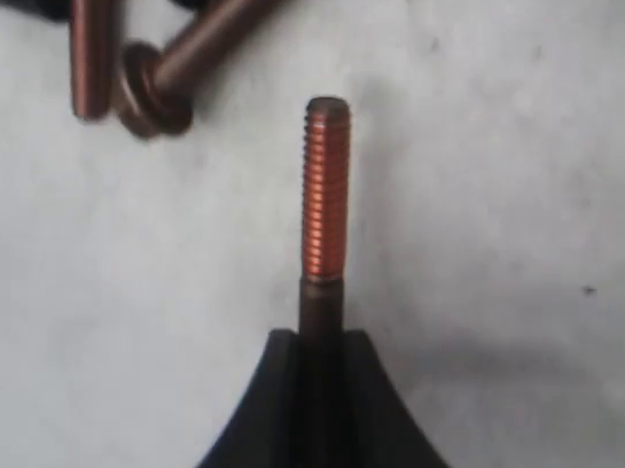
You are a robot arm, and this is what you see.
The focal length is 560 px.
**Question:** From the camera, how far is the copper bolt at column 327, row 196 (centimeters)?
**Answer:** 10.1

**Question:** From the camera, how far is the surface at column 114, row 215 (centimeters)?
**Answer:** 14.5

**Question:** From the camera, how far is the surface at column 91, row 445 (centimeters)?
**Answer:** 18.4

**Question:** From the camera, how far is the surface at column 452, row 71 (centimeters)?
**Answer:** 10.4

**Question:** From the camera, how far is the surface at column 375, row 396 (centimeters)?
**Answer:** 9.5

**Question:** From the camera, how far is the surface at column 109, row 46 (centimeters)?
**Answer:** 13.3

